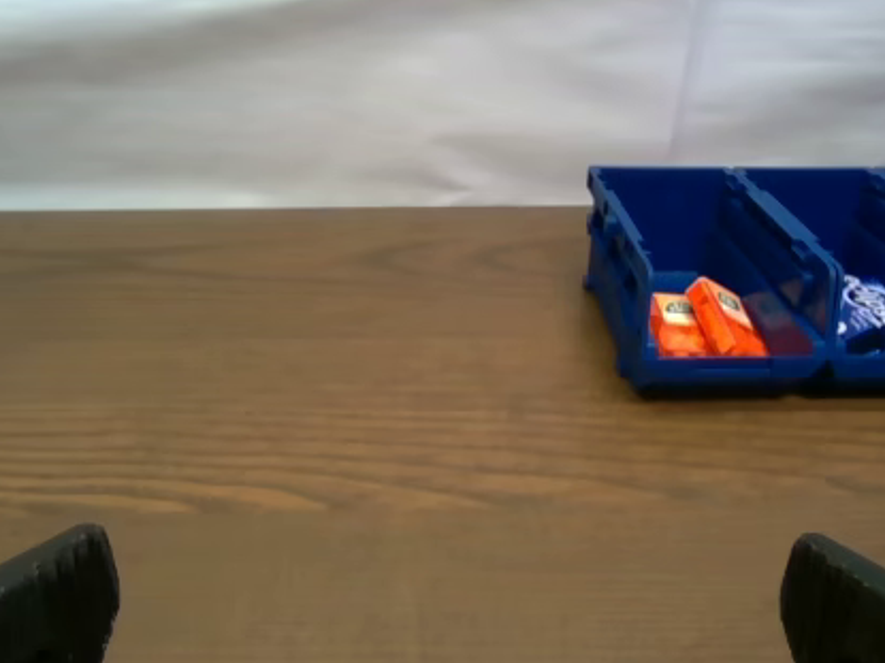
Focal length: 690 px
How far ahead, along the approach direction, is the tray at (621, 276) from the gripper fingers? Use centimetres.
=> 30.3cm.
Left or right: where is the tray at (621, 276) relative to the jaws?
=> Right.
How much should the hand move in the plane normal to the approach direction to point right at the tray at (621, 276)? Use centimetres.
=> Right: 8.8cm, down: 8.2cm.
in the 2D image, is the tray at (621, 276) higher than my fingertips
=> Yes.
